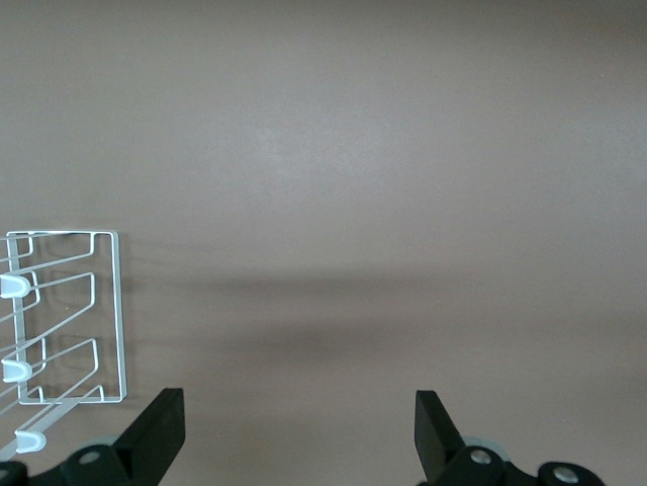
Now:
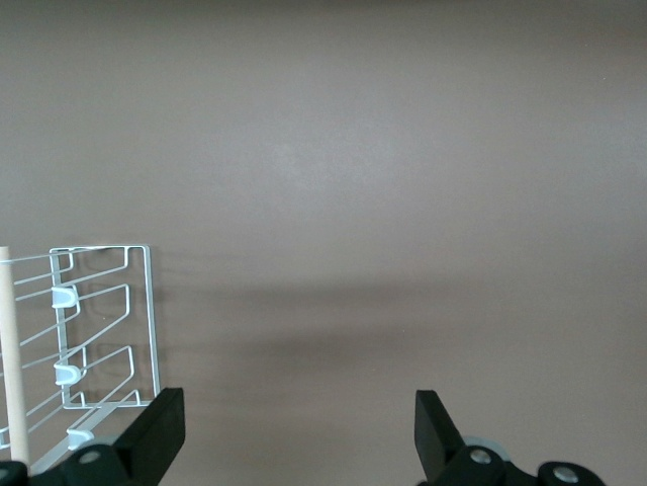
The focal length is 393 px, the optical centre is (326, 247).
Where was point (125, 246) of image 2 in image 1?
[92, 232]
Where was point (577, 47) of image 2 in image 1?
[576, 40]
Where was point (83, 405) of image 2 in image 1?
[41, 400]
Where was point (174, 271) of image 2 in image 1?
[144, 260]
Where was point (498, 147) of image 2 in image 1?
[491, 142]
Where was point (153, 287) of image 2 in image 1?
[121, 276]
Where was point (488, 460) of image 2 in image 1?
on the gripper
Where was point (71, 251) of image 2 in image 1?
[31, 235]
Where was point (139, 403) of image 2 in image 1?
[103, 399]
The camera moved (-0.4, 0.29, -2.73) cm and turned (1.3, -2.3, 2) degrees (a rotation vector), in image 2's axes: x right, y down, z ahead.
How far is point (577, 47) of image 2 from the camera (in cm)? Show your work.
Match in image 1: (576, 40)
Lens distortion: small
Without the rotation = (576, 40) rotated by (-1.3, 2.3, -2) degrees = (588, 37)
Disparity in x = 588 − 577 = 11 px
Pixels from centre = 588 − 326 = 262 px
Depth = (focal length × move right − pixels from centre × move ahead) / disparity = (393 × (-0.4) − 262 × (-2.73)) / 11 = (-157.2 − (-715.26)) / 11 = 558.06 / 11 = 50.7 cm
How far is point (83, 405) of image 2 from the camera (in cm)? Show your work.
Match in image 1: (41, 400)
Lens distortion: small
Without the rotation = (41, 400) rotated by (-1.3, 2.3, -2) degrees = (67, 415)
Disparity in x = 67 − 83 = -16 px
Pixels from centre = 67 − 326 = -259 px
Depth = (focal length × move right − pixels from centre × move ahead) / disparity = (393 × (-0.4) − (-259) × (-2.73)) / (-16) = (-157.2 − 707.07) / (-16) = -864.27 / (-16) = 54.0 cm
